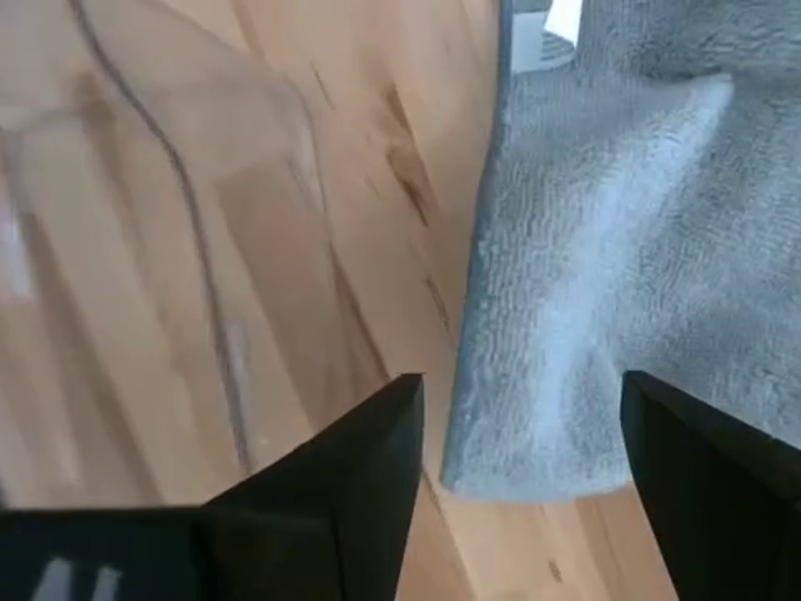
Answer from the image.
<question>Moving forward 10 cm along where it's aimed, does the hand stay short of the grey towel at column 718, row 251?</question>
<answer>no</answer>
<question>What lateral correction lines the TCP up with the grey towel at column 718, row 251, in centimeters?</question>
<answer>right 7.2 cm</answer>
